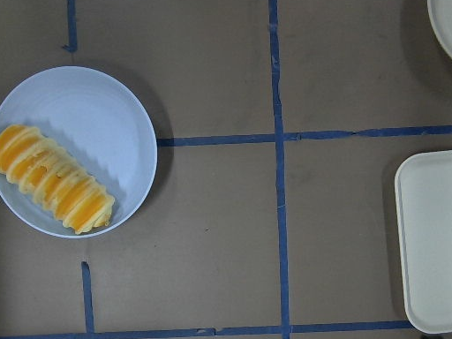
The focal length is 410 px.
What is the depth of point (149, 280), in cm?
51.4
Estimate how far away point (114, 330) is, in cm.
51.8
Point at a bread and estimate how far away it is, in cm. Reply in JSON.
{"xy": [33, 162], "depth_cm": 46.0}
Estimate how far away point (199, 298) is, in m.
0.515
